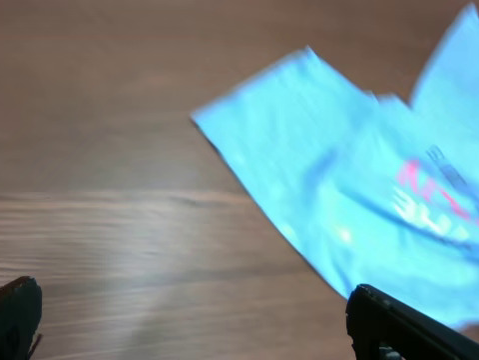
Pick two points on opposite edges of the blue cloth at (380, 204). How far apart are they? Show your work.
True span: about 36.1 cm
Edges: (272, 66), (471, 321)
Span in the image = sqrt((471 - 272)^2 + (321 - 66)^2) = 323 px
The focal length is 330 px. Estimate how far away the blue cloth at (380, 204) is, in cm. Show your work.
Depth = focal length * true span / span in the image = 330 * 36.1 / 323 = 36.9 cm
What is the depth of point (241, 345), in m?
0.275
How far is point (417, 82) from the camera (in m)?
0.449
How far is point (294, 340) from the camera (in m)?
0.290
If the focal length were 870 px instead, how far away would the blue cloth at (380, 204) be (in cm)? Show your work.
Depth = focal length * true span / span in the image = 870 * 36.1 / 323 = 97.2 cm
